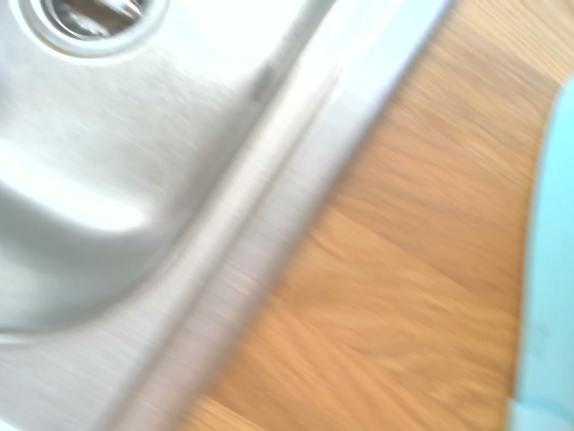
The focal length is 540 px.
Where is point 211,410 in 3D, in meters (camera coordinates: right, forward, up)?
(-0.034, 0.239, -0.087)

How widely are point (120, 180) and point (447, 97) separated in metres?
0.146

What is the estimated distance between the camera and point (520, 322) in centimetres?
24.4

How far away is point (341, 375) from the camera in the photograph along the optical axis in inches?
9.50

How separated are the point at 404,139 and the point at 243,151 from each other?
0.231ft

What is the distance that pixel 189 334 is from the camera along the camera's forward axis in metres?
0.234

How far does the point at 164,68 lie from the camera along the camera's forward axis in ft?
0.755

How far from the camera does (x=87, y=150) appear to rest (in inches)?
9.10

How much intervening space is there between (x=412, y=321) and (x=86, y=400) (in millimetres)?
145

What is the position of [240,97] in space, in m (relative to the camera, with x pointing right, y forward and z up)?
(-0.020, 0.232, 0.048)

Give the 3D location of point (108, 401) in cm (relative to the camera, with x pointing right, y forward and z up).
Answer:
(-7.7, 23.6, -8.2)

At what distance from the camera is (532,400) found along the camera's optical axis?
0.797ft

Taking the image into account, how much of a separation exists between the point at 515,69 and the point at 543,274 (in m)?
0.091

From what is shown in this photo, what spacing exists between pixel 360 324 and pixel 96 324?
0.114 meters

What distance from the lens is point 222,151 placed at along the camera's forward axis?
23.3 centimetres

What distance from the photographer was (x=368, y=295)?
0.240 meters

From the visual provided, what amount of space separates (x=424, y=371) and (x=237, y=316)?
0.087 metres

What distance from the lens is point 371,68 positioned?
234 millimetres
